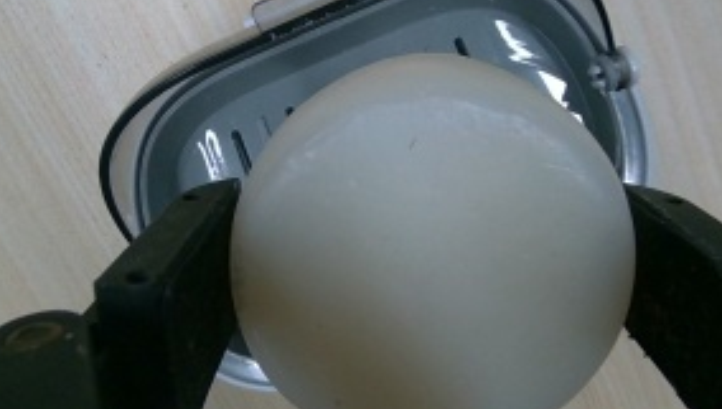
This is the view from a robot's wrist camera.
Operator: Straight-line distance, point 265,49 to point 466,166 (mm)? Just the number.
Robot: 85
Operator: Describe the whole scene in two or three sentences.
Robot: A smooth, round, off-white object sits between two black gripper fingers in the foreground. Behind it is a grey tray with slots in its base and a clear rim, resting on a pale wood-grain surface.
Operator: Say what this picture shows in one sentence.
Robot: The picture shows a round, whitish object between black gripper jaws, above a grey slotted dish on a light wooden surface.
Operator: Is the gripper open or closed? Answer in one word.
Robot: Open
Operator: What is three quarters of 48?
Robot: It is 36.
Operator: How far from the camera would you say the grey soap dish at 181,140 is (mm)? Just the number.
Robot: 150
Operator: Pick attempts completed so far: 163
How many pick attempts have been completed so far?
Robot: So far, 163 pick attempts have been completed.
